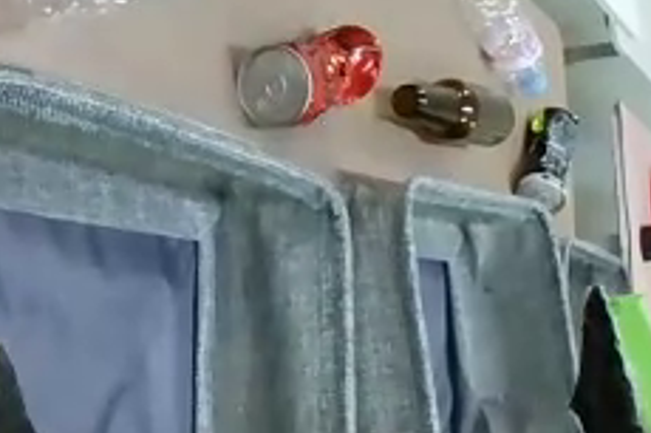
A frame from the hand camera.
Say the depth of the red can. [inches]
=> 24.0 inches
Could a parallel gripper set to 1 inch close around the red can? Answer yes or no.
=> no
